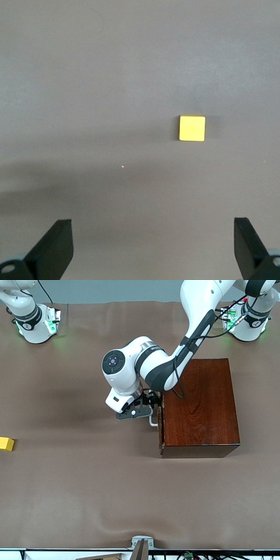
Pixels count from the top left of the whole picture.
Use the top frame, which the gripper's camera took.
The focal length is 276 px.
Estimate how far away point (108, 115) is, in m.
0.598
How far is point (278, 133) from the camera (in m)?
0.589
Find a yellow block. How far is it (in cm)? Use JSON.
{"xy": [192, 129], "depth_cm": 54.6}
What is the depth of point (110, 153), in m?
0.606
